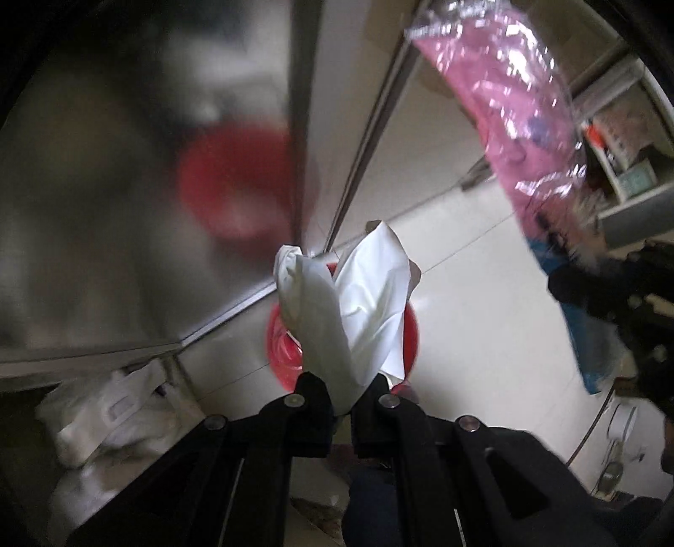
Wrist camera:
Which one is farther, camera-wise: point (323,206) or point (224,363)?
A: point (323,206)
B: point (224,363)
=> B
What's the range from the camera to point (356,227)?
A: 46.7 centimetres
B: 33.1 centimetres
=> A
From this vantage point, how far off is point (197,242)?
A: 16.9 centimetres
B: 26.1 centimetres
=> A
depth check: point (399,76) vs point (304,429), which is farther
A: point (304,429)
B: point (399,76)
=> B
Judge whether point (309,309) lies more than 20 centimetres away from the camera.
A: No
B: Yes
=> A
